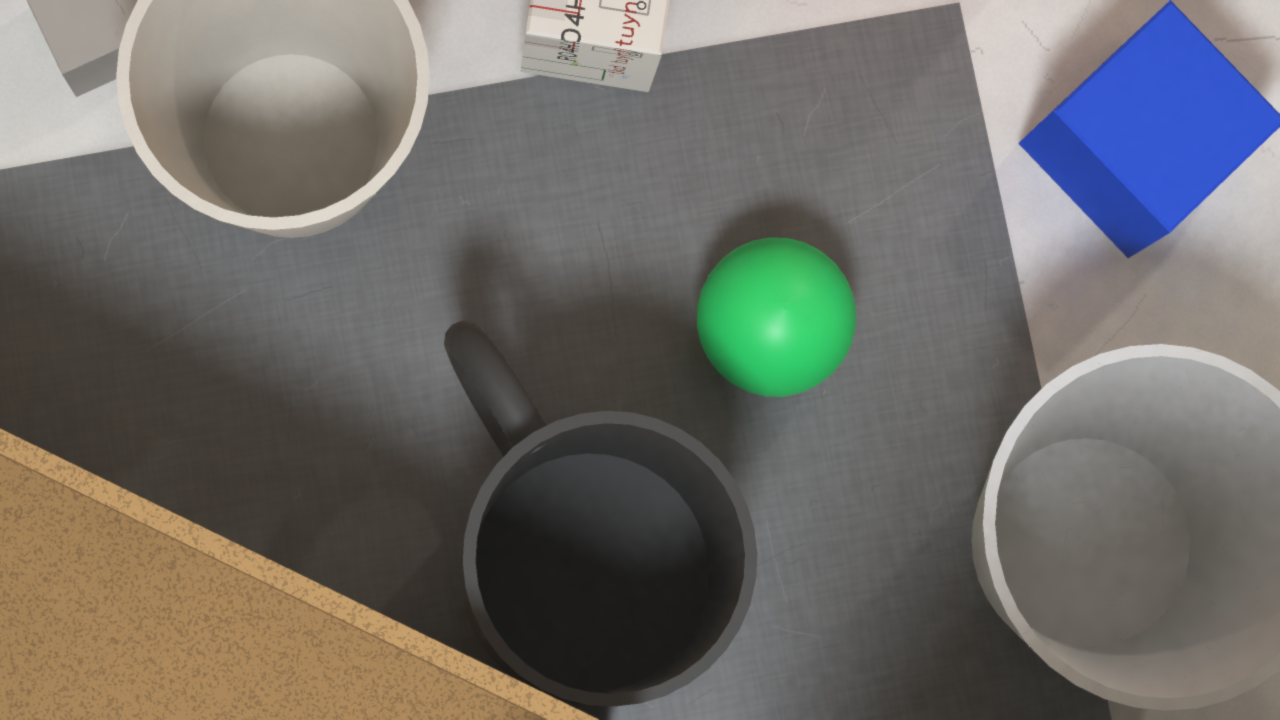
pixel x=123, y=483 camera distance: 70.9 centimeters.
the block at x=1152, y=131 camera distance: 69.7 centimeters.
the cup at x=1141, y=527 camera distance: 72.5 centimeters.
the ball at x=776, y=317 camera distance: 68.5 centimeters.
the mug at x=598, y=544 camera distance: 71.3 centimeters.
